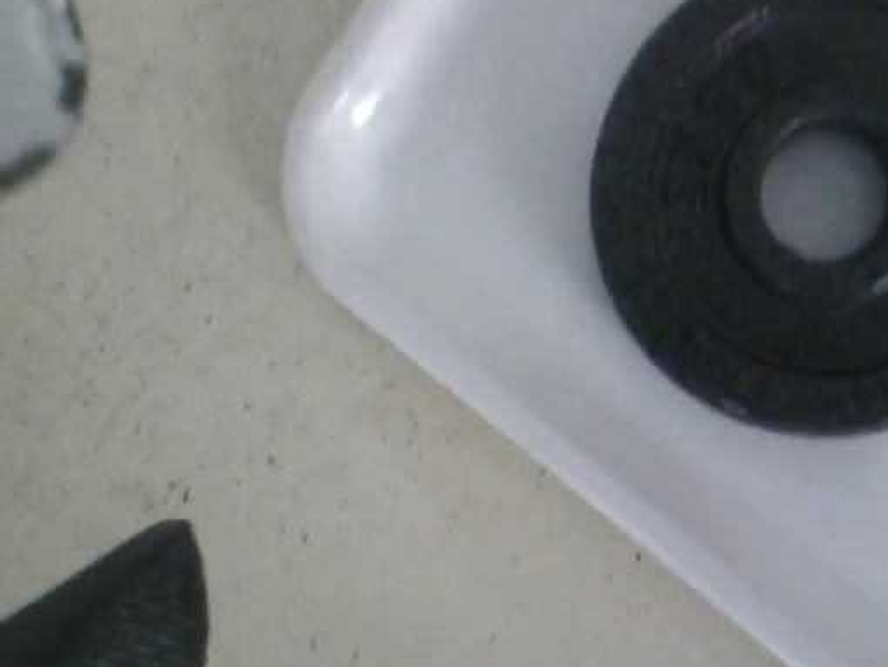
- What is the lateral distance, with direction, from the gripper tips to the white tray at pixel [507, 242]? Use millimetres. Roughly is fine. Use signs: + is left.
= +9
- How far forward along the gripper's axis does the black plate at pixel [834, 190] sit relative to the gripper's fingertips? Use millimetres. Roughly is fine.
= 73
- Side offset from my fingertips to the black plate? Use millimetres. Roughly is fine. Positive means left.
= -59
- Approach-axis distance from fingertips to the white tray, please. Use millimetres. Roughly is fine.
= 83
